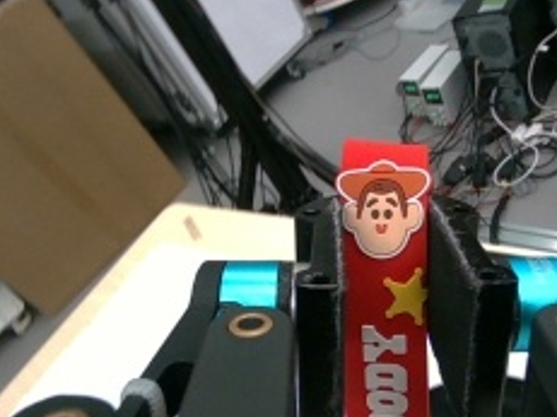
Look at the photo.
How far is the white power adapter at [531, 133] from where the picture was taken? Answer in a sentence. The depth is 143.9 cm.
